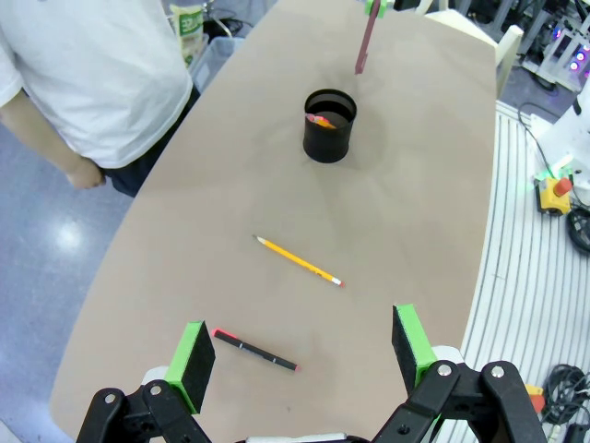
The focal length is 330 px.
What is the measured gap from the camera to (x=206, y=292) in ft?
1.629

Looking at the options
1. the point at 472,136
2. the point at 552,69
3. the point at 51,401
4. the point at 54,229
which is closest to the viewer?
the point at 51,401

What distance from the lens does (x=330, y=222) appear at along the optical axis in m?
0.536

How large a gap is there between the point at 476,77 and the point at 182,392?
84.2 centimetres

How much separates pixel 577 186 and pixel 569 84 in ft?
7.189

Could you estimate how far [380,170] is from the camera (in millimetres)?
571

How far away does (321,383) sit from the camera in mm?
448

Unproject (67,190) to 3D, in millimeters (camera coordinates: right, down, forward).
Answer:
(-1320, -213, 1614)

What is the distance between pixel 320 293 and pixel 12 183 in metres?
2.279

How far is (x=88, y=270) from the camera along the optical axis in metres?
1.459

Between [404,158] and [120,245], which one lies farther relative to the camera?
[404,158]

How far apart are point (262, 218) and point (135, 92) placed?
1.216 ft

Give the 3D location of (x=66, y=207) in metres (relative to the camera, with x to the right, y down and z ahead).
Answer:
(-1.293, -0.115, 1.579)

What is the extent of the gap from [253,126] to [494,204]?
1.886ft

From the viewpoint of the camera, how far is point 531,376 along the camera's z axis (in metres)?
0.550

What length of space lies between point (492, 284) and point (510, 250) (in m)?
0.100

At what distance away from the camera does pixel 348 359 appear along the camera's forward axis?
1.511 ft

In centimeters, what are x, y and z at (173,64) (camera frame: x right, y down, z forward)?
(-27.1, -36.2, 64.8)

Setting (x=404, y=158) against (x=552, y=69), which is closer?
(x=404, y=158)

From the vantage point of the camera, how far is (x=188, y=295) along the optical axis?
19.44 inches

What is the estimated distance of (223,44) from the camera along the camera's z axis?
5.853 ft

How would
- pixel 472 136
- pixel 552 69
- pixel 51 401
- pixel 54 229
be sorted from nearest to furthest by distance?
1. pixel 51 401
2. pixel 472 136
3. pixel 54 229
4. pixel 552 69

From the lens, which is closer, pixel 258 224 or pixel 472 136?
pixel 258 224
